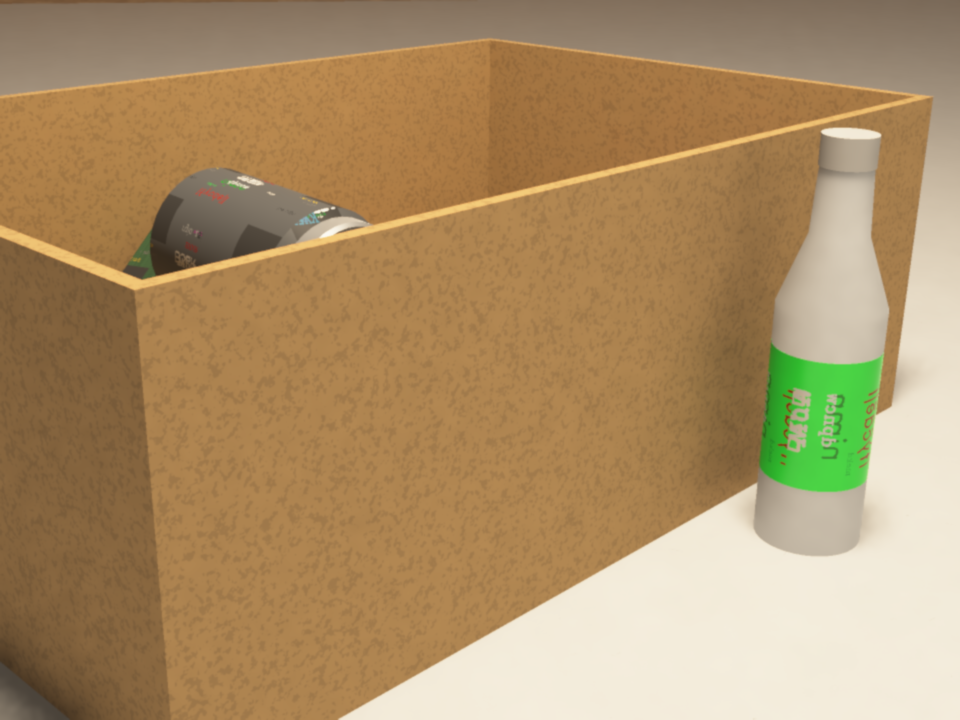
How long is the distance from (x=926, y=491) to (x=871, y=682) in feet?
0.73

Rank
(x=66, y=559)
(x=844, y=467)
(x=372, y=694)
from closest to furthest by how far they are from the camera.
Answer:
(x=66, y=559) → (x=372, y=694) → (x=844, y=467)

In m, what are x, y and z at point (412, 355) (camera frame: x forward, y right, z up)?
(0.560, -0.029, 0.002)

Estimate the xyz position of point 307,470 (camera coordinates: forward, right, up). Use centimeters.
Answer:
(53.2, -7.0, -4.5)

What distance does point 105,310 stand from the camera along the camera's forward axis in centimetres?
46.8

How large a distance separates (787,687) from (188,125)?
0.56m

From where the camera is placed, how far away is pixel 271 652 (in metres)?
0.54

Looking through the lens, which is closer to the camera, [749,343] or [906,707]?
[906,707]

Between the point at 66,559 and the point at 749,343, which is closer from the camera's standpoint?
the point at 66,559

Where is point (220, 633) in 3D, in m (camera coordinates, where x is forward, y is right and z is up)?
(0.521, -0.103, -0.109)

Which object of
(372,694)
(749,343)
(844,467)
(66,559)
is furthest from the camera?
(749,343)

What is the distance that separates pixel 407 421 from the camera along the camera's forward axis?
568 mm

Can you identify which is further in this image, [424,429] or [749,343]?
[749,343]

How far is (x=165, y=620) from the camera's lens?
1.635 ft

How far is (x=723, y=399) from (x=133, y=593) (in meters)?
0.38

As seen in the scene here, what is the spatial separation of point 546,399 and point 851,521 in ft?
0.69

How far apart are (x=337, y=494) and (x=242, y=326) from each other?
0.10 metres

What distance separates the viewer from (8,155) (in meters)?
0.82

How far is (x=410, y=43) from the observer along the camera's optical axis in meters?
2.79

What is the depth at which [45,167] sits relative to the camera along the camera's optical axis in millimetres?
840

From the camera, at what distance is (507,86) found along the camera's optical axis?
3.621 ft

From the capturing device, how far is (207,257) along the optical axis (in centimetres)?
69.7

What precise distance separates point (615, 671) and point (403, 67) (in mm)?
579
